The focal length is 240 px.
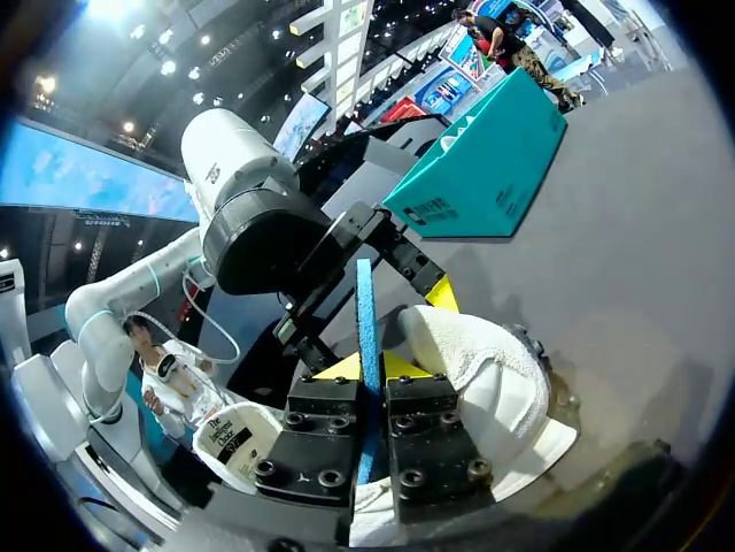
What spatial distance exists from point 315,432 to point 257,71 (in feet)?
23.07

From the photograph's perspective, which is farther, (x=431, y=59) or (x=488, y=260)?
(x=431, y=59)

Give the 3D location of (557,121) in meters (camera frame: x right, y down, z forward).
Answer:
(0.330, -0.256, 0.283)

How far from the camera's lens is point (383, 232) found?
0.16 m

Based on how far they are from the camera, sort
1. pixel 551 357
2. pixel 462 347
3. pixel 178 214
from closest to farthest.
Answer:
1. pixel 462 347
2. pixel 551 357
3. pixel 178 214

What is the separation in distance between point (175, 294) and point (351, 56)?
8.31 meters

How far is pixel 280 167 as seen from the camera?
0.645ft

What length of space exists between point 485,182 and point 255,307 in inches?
103.62

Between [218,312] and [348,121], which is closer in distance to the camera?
[218,312]

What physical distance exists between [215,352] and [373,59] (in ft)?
30.40

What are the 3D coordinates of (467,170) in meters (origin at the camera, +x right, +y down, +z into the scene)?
(0.115, -0.114, 0.265)

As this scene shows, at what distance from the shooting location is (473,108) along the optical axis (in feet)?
1.45

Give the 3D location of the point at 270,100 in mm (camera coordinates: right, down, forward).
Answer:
(-2836, -4553, 5190)

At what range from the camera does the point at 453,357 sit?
0.314 feet

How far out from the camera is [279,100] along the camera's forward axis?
17.814 ft

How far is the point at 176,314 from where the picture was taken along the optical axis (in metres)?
3.95

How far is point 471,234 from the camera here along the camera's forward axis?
0.38 meters

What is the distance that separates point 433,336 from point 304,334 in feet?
0.38

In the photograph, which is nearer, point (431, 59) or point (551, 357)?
point (551, 357)

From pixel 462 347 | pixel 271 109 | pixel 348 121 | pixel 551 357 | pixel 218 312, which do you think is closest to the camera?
pixel 462 347

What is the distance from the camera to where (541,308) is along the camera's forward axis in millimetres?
175

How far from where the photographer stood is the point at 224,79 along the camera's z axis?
12.308 ft

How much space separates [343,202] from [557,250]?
2.32 metres
